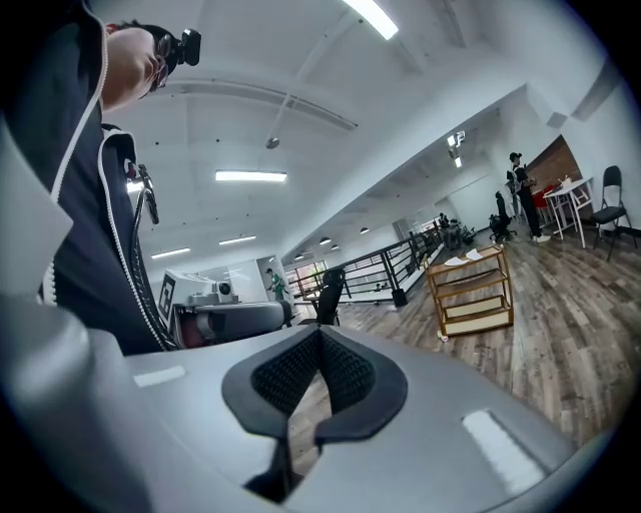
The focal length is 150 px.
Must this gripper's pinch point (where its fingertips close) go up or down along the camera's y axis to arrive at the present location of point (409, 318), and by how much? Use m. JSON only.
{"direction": "down", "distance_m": 0.873}

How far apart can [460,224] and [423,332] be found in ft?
16.956

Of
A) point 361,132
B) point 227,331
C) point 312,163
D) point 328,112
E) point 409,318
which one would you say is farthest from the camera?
point 312,163

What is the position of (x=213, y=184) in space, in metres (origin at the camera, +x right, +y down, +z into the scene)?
(-2.530, -1.555, 2.974)

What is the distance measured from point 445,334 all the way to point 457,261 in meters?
0.679

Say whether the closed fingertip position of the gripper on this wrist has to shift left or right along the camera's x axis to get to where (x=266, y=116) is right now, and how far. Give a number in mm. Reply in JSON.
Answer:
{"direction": "left", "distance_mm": 901}

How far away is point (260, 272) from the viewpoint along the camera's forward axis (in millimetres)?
5727

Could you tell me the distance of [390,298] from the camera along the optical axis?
268.6 cm

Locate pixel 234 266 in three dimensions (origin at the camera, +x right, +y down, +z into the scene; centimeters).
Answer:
(-324.3, 58.6, 524.4)

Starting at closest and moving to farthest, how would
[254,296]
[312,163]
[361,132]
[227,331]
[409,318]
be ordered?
[227,331]
[409,318]
[361,132]
[312,163]
[254,296]

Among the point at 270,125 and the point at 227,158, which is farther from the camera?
the point at 227,158

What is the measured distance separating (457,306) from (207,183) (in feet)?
15.795

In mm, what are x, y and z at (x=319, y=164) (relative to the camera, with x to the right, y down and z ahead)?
(-19, -2211, 3592)

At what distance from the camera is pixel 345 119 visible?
2.299 meters

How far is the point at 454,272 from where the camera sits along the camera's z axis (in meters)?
2.527

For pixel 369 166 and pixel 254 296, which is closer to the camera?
pixel 369 166

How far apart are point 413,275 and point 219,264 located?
6233 mm

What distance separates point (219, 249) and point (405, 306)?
5946 mm

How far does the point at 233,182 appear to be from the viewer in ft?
10.492

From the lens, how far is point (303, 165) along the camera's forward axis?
3.429m

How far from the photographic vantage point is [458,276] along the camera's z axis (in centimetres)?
224.2

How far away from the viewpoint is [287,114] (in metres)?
2.040

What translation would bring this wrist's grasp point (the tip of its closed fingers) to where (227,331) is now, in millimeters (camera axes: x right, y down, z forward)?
(-87, 28, 21)

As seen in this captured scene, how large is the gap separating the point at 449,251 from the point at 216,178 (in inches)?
262.83

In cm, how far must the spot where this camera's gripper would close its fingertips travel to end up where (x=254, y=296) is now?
607.0

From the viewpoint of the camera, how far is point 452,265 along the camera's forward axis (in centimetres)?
106.5
